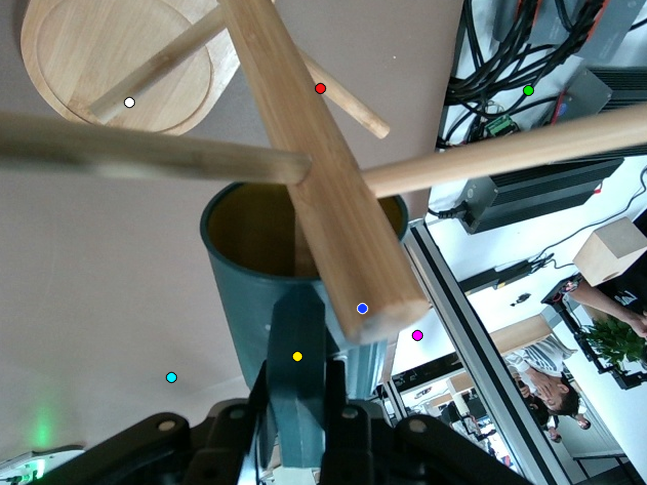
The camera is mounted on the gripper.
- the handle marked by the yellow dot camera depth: 11.9 cm
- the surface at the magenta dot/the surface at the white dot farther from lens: the surface at the magenta dot
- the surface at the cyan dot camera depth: 88.3 cm
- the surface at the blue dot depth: 9.8 cm
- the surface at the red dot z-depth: 21.1 cm
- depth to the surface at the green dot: 50.0 cm
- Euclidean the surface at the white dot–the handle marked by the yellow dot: 14.9 cm
